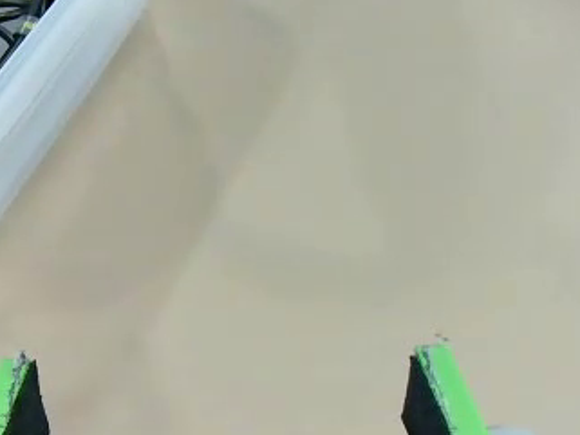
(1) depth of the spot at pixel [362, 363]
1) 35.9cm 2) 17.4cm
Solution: 1) 35.9cm
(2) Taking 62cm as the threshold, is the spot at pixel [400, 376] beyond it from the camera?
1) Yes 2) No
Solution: 2) No
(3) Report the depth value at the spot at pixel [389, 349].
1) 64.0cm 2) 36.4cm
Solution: 2) 36.4cm
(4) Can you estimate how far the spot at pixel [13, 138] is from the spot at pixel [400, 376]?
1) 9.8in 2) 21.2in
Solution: 1) 9.8in
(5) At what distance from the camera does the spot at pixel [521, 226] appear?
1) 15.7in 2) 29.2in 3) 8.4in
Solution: 1) 15.7in
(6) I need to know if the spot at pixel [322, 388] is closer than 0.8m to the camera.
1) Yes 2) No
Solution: 1) Yes
